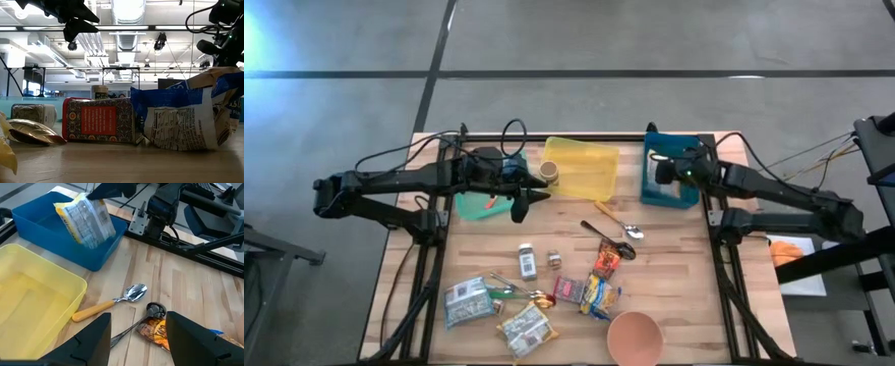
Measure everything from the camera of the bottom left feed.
How far is the packet at <85, 219> from me, looking through this camera? Use cm. Return JSON.
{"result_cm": 42.6}
The packet at <85, 219>: does the gripper go up or down in its camera picture to point straight at it? Return JSON.
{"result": "up"}
left or right of the jaws: the packet at <85, 219>
Return JSON.
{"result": "left"}
